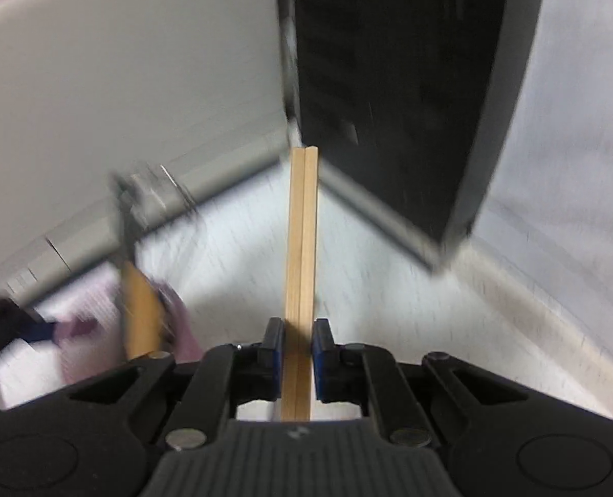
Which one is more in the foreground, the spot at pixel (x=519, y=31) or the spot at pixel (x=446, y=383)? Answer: The spot at pixel (x=446, y=383).
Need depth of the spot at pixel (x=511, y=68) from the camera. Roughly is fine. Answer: 7 inches.
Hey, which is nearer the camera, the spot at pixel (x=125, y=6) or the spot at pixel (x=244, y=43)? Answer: The spot at pixel (x=125, y=6).
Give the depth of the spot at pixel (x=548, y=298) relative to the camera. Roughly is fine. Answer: 11 inches.
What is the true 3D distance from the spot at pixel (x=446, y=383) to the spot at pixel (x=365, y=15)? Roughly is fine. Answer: 9 inches.
